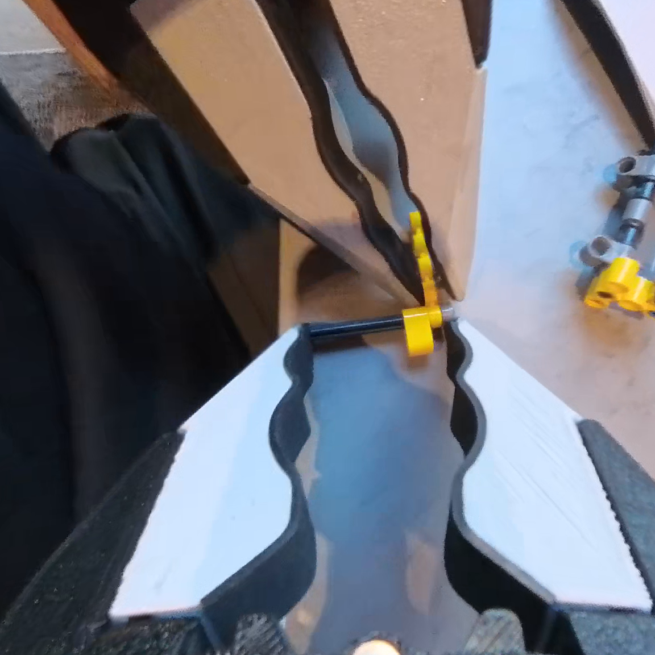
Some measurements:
[request] Length of the straight line joining the spot at pixel column 608, row 60 and the spot at pixel column 541, row 346? (in cm)
[reply] 11
[request] Give me the depth of the spot at pixel column 112, row 45. (in cm)
[reply] 11
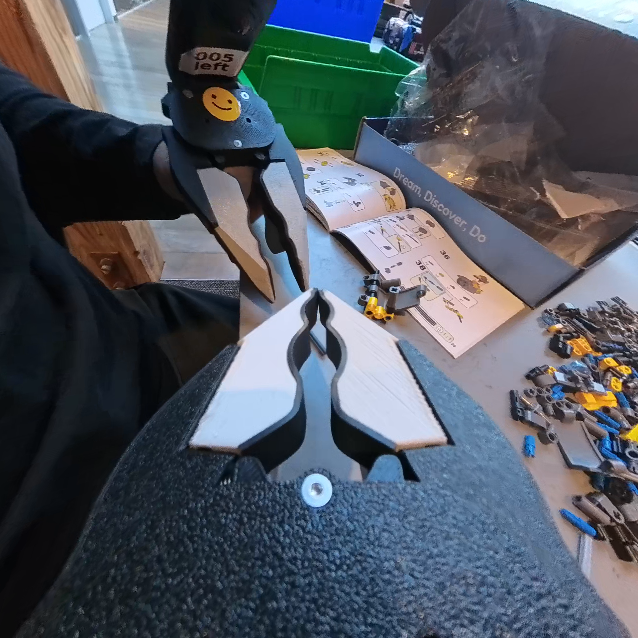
[request] Length of the straight line joining the spot at pixel column 205, row 362 and the spot at pixel column 235, row 283? (in cm)
[reply] 88
[request] Give me the depth of the spot at pixel column 96, row 474. (in cm)
[reply] 16
